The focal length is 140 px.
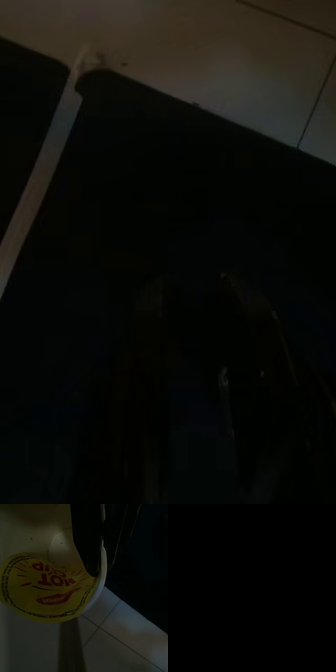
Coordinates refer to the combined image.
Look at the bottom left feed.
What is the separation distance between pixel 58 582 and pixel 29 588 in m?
0.024

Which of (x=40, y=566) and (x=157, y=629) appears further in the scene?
(x=157, y=629)

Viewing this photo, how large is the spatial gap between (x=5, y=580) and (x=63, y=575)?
48 millimetres

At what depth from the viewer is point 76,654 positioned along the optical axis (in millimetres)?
736

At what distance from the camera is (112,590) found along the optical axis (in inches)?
26.98

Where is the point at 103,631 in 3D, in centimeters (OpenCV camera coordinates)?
(10.1, 22.5, 72.0)

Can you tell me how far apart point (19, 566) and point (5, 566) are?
0.038 ft

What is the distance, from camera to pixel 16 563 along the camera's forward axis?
0.113 meters

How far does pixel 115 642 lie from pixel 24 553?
2.319 feet

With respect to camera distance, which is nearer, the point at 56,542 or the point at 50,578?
the point at 50,578

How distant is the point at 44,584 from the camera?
4.62 inches

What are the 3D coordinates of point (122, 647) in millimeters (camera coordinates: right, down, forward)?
(201, 314, 730)

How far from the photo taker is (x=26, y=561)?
121 millimetres

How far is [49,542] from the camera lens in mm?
152

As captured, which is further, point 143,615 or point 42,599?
point 143,615

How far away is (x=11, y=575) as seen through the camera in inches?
4.20

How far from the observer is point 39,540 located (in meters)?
0.144
